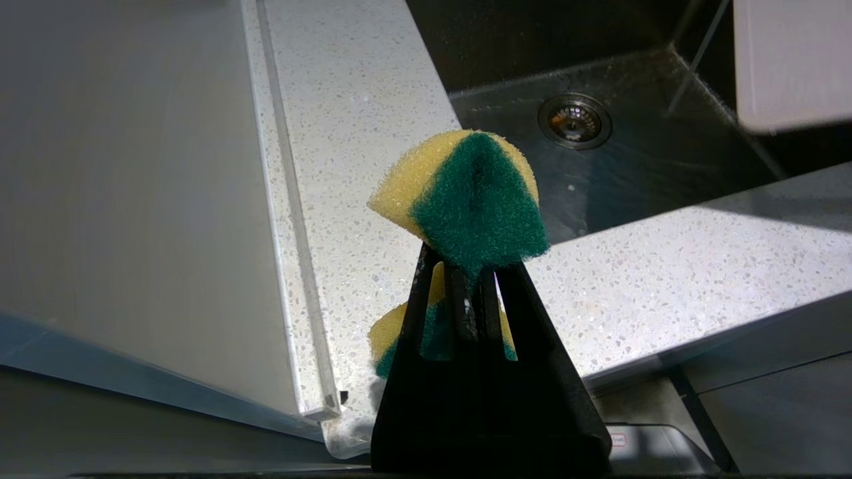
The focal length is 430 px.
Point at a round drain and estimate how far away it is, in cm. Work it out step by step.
Position in the image: (575, 124)
Endpoints: (538, 121), (610, 121)
Size in pixels = 610 - 538 = 72 px
Real size: about 11.7 cm
Depth = focal length * real size / size in pixels = 430 * 11.7 / 72 = 69.9 cm
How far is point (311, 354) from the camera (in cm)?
29.3
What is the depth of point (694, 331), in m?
0.300
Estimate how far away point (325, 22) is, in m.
0.484
